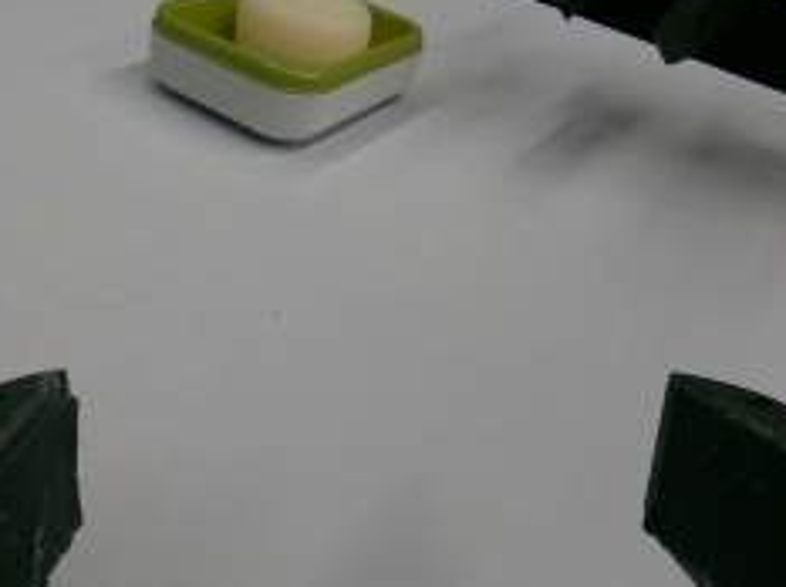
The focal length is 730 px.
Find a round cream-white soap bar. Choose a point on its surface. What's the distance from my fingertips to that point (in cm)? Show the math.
Where the fingertips would meet: pixel (366, 406), depth ≈ 11.2 cm
Round cream-white soap bar: pixel (301, 21), depth ≈ 33.2 cm
Forward = object depth − fingertip depth = 33.2 − 11.2 = 22.0 cm
Right of the fingertips ≈ -0.8 cm
Down from the fingertips ≈ -16.2 cm
Total distance = √(forward² + right² + down²) = √(22.0² + (-0.8)² + (-16.2)²) = 27.3 cm
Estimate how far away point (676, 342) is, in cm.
28.0
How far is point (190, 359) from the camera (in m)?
0.220
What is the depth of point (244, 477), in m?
0.192
